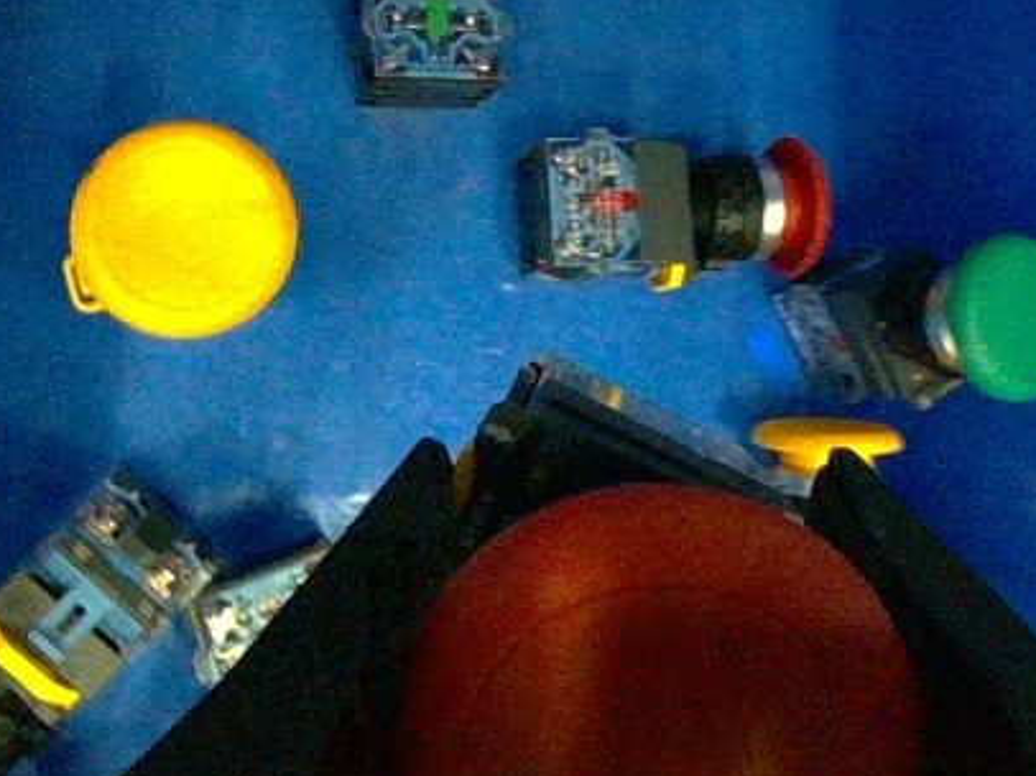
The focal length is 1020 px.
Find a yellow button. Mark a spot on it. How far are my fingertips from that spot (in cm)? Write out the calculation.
Where the fingertips would meet: pixel (626, 468), depth ≈ 10.2 cm
Yellow button: pixel (185, 228), depth ≈ 17.1 cm
Ahead = object depth - fingertip depth = 17.1 - 10.2 = 6.9 cm
Right of the fingertips ≈ -6.8 cm
Down from the fingertips ≈ -2.6 cm
Straight-line distance = √(ahead² + right² + down²) = √(6.9² + (-6.8)² + (-2.6)²) = 10.0 cm
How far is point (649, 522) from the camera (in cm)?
7.7
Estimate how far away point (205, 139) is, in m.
0.17
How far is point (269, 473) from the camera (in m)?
0.24
